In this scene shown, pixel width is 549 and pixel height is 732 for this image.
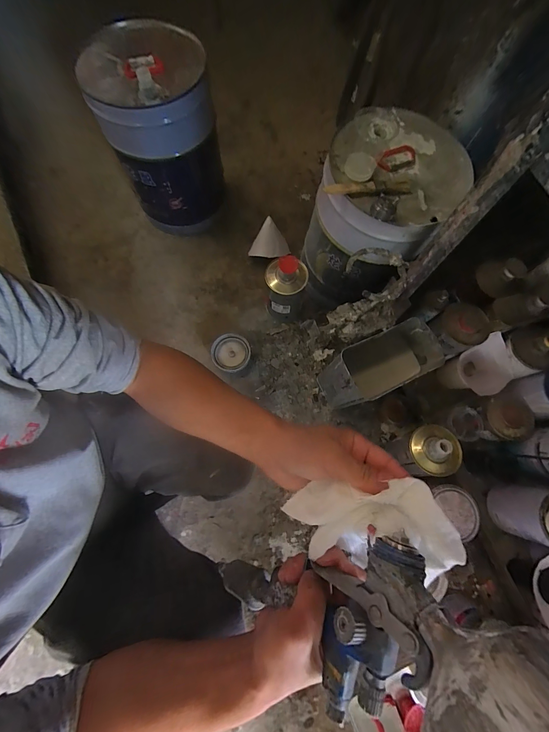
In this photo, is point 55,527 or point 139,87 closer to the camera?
point 55,527

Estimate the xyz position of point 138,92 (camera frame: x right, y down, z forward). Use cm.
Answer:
(-25.7, -51.9, 54.5)

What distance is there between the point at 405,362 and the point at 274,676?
0.52 meters

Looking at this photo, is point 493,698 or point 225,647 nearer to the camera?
point 493,698

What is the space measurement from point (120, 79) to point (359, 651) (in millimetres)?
910

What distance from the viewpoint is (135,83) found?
54.6 cm

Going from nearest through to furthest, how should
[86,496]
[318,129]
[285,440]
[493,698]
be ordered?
[493,698] < [285,440] < [86,496] < [318,129]

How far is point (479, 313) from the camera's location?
0.58 metres

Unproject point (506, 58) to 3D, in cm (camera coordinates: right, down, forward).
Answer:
(39.2, -52.1, 48.7)

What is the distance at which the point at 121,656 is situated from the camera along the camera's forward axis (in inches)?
11.71

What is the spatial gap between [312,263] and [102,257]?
0.61 metres

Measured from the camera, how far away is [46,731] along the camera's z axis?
9.34 inches

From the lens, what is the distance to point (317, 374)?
0.76m

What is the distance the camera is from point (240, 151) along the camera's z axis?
2.763 ft

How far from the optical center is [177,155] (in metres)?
0.63

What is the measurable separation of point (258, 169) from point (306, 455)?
0.92 metres

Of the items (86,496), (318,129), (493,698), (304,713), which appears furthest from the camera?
(318,129)

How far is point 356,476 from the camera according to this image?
23.9 cm

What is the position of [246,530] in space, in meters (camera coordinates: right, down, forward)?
(-0.066, 0.385, 0.672)

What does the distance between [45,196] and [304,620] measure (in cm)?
116.6

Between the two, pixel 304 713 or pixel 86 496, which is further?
pixel 304 713

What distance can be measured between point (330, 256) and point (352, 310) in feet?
0.43

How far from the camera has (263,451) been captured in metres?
0.28
